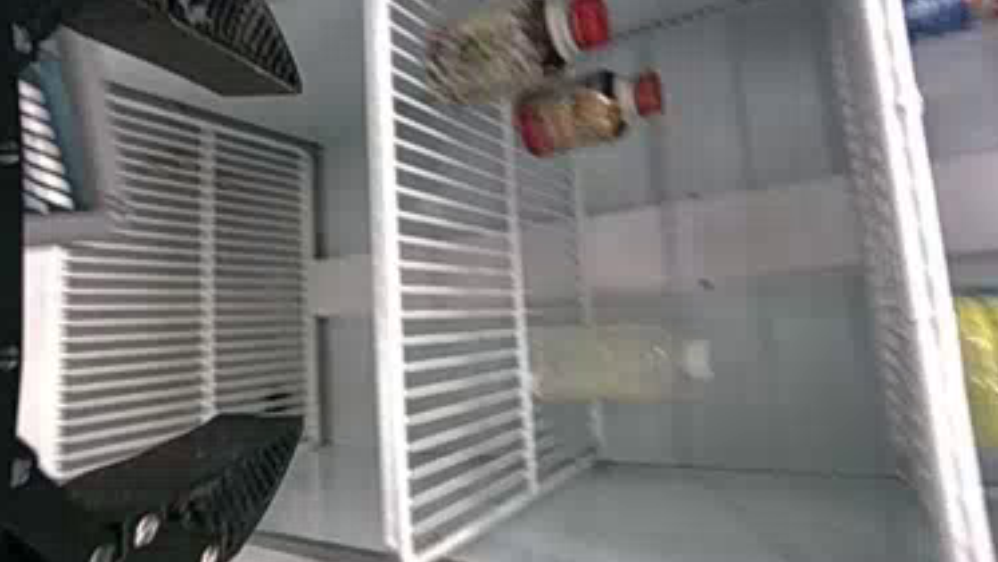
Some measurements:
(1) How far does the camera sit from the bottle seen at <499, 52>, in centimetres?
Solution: 39.7 centimetres
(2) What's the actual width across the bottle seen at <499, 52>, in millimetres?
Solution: 57 millimetres
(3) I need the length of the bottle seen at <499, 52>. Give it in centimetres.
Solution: 13.2 centimetres
